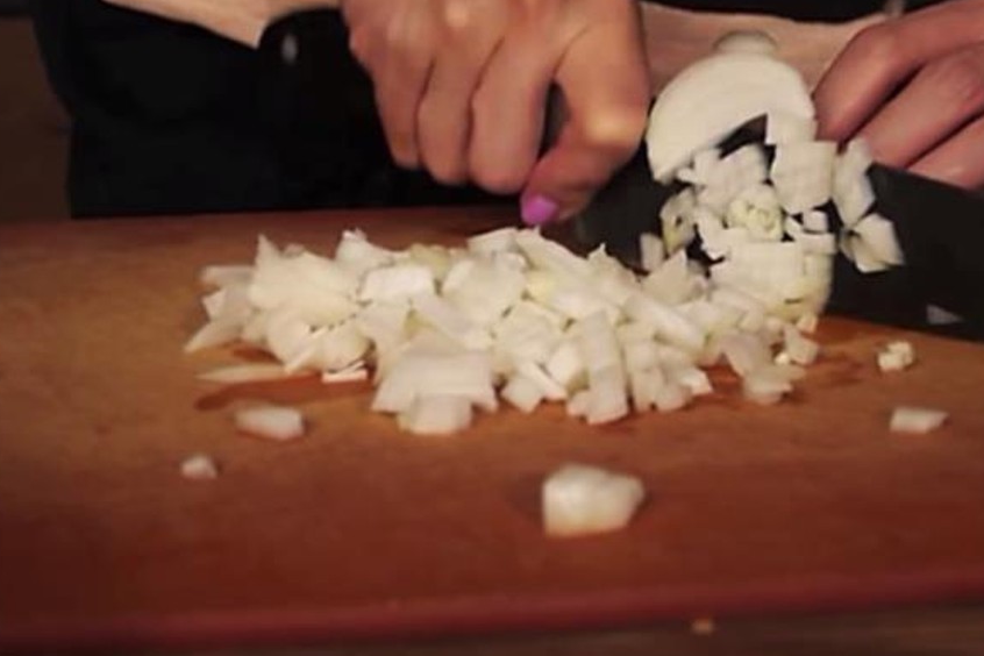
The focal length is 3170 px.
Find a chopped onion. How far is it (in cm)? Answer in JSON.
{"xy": [589, 500], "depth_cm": 72.6}
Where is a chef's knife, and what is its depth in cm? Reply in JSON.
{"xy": [976, 265], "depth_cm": 86.7}
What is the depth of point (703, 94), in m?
0.898
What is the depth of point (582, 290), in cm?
84.1
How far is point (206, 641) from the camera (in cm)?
68.5
